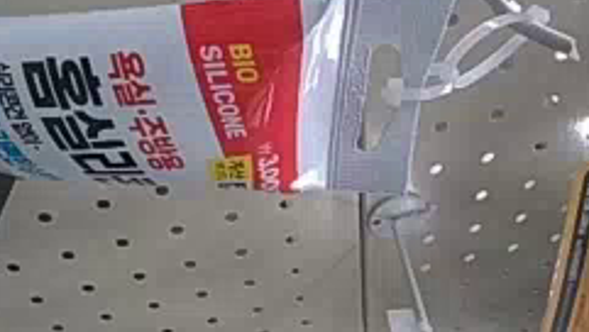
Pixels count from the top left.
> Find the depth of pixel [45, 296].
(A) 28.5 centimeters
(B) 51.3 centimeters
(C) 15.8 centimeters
(A)
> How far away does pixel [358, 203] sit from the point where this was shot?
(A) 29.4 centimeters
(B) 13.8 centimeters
(A)
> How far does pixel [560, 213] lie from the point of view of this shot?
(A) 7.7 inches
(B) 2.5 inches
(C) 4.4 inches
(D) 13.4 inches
(D)
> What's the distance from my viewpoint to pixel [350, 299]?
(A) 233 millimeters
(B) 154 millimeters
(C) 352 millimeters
(C)
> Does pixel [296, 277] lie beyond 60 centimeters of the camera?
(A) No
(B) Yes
(A)
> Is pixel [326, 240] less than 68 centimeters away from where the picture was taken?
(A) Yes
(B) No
(A)
